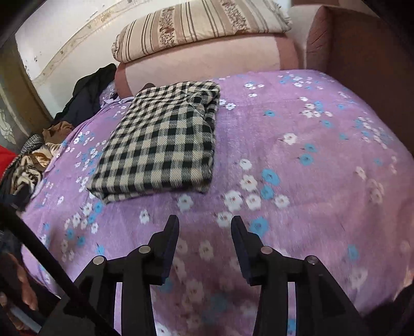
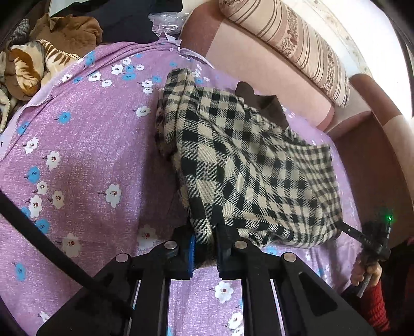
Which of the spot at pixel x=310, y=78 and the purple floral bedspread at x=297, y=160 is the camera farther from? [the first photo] the spot at pixel x=310, y=78
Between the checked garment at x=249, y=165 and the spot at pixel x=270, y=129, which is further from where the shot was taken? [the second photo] the spot at pixel x=270, y=129
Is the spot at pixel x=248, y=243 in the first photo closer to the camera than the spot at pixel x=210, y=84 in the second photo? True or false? true
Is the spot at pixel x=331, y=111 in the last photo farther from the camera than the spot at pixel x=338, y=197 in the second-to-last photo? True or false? true
